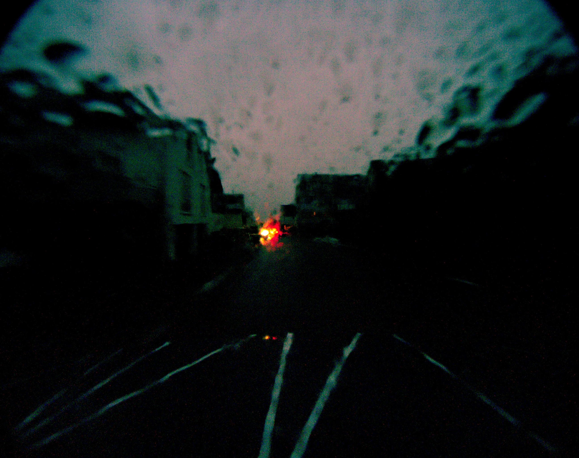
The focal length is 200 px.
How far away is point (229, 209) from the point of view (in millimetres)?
47122

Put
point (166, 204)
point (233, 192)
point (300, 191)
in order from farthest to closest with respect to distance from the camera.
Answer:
point (233, 192) → point (300, 191) → point (166, 204)

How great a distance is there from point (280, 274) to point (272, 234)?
47.9 metres

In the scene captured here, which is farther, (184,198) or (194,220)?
(194,220)

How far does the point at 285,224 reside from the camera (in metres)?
69.4

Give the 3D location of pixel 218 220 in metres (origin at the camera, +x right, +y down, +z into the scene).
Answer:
(-8.92, -1.37, 25.18)

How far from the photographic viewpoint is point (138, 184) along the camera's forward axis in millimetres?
8673

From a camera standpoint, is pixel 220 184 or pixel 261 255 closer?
pixel 261 255

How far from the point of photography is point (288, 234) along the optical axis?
40776mm

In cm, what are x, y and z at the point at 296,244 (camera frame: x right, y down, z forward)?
(57, 142, 2154)

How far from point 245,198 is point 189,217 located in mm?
41433

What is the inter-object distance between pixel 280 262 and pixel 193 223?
618 centimetres

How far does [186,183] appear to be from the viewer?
11.7m

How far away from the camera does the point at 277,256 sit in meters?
12.8

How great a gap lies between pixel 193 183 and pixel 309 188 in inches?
1339

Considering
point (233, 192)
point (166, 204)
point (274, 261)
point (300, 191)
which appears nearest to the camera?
point (166, 204)

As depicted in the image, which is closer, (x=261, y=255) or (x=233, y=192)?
(x=261, y=255)

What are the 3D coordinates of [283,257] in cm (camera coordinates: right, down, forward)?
(-42, 157, 1227)

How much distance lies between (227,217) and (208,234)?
3235 cm

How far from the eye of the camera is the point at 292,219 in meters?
71.1

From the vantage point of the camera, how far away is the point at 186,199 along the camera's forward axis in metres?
11.8

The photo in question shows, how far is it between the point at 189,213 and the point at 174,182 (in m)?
2.92

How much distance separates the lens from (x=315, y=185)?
44.2 meters
